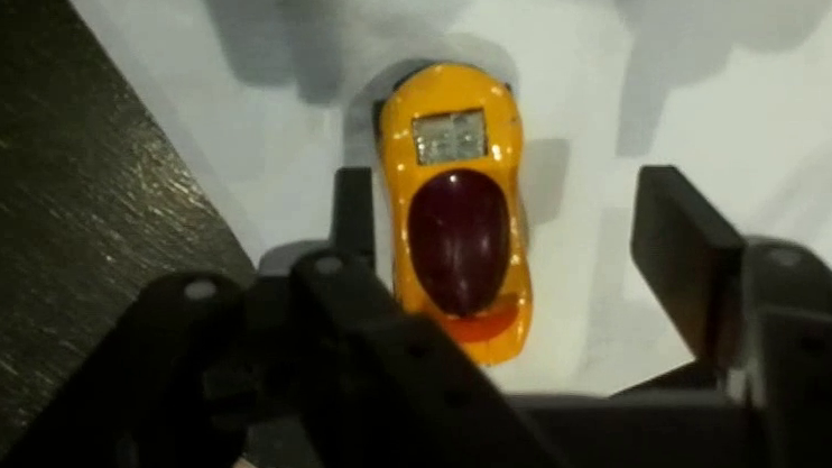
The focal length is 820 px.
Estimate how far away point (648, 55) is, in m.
0.181
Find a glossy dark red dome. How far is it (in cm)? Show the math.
Pixel: (456, 205)
Endpoints: (454, 170), (463, 315)
Size in the image = sqrt((463 - 454)^2 + (315 - 170)^2) = 145 px
Actual size ≈ 3.2 cm
Distance = focal length * actual size / size in the image = 820 * 3.2 / 145 = 18.1 cm
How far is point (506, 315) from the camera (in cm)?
18.2
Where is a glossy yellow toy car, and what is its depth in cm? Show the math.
Pixel: (451, 130)
Endpoints: (392, 218), (521, 210)
Size in the image = sqrt((521 - 392)^2 + (218 - 210)^2) = 129 px
Actual size ≈ 2.8 cm
Distance = focal length * actual size / size in the image = 820 * 2.8 / 129 = 17.8 cm
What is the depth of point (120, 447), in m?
0.087
